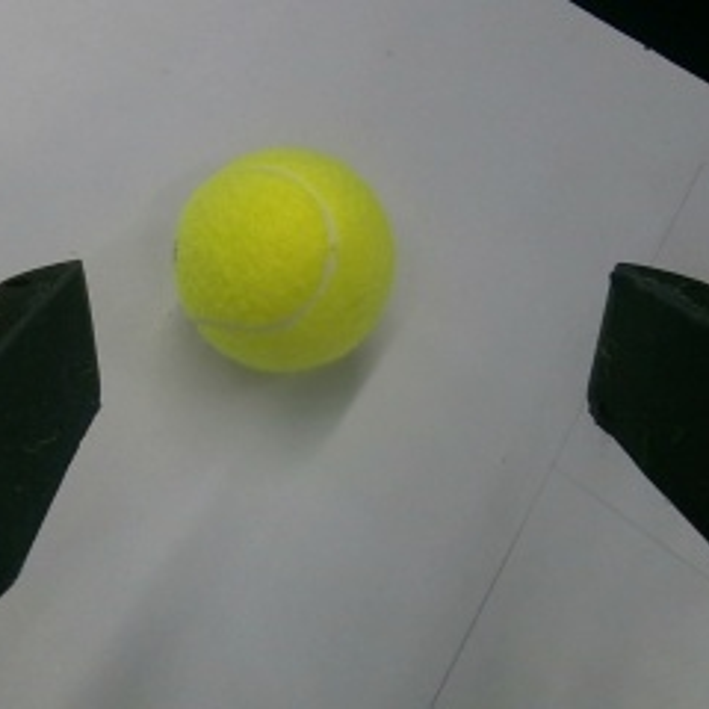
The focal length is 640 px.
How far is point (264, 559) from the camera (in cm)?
18.8
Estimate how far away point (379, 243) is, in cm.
18.0
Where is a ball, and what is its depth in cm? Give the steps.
Position in the image: (288, 258)
Edge pixels: (285, 149), (285, 370)
Size in the image = 370 − 149 = 221 px
Actual size ≈ 6.2 cm
Distance = focal length × actual size ÷ size in the image = 640 × 6.2 ÷ 221 = 18.0 cm
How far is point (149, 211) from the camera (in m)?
0.234
